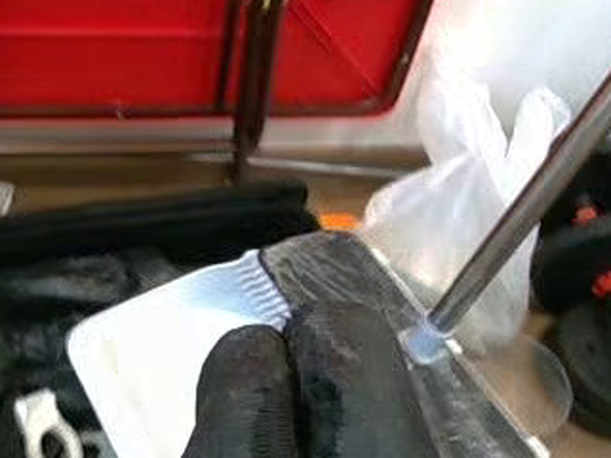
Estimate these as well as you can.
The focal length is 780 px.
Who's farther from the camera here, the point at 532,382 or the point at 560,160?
Between the point at 532,382 and the point at 560,160, the one lying at greater depth is the point at 532,382.

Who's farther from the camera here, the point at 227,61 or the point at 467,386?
Between the point at 227,61 and the point at 467,386, the one lying at greater depth is the point at 227,61.

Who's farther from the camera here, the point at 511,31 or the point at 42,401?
Between the point at 511,31 and the point at 42,401, the one lying at greater depth is the point at 511,31.

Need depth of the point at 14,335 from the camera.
The range from the camera to the point at 14,335 is 0.785 m.

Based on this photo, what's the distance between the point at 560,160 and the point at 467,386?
As the crow flies, the point at 560,160 to the point at 467,386 is 0.182 m.

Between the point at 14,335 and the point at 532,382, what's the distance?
The real-world distance between the point at 14,335 and the point at 532,382 is approximately 0.711 m.

